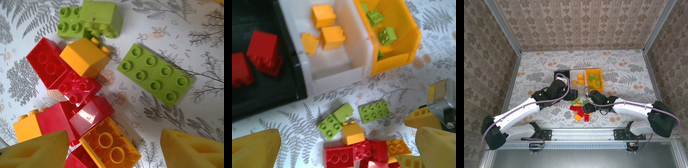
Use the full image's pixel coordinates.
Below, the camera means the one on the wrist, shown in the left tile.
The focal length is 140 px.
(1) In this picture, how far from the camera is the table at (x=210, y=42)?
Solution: Close to 12.3 cm.
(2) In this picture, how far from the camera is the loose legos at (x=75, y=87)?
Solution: Close to 13.6 cm.
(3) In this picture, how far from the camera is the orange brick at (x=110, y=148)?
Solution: Close to 12.2 cm.
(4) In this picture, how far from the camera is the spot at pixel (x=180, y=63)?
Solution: Close to 12.9 cm.
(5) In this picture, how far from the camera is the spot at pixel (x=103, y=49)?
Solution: Close to 13.8 cm.
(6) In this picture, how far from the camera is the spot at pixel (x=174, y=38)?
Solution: Close to 13.1 cm.
